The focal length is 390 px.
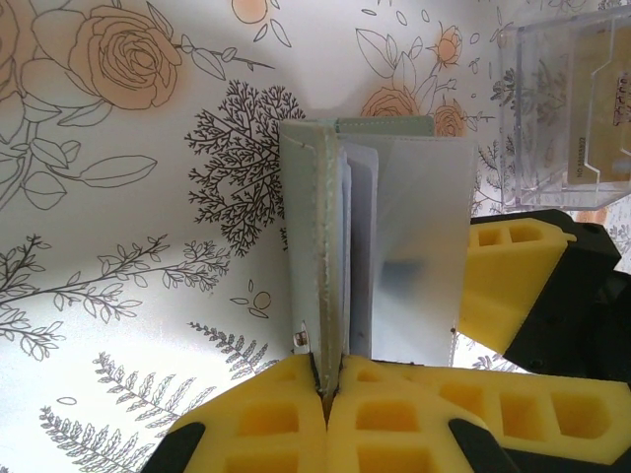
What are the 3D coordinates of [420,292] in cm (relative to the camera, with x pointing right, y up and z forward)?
(3.1, -1.7, 11.9)

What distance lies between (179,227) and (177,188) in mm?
12

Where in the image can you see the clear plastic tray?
(552, 168)

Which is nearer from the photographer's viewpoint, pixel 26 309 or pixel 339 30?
pixel 26 309

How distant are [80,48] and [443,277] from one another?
0.392ft

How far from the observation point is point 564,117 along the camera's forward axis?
0.764 feet

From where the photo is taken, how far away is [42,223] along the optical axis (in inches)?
3.98

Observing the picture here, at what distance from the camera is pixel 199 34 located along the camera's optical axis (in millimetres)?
115

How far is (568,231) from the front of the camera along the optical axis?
0.135m

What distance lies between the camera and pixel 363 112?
15.9 centimetres

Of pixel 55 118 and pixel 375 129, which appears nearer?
pixel 55 118

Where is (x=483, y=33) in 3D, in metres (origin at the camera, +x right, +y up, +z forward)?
(0.085, 0.105, 0.196)

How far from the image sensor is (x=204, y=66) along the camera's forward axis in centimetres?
11.7

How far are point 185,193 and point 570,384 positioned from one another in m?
0.115

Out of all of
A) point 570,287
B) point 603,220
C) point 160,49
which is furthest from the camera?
point 603,220

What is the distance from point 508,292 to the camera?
141mm

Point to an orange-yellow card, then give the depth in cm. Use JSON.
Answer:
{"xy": [601, 69], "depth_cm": 20.9}

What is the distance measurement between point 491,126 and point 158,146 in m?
0.182

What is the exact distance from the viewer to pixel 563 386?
84mm
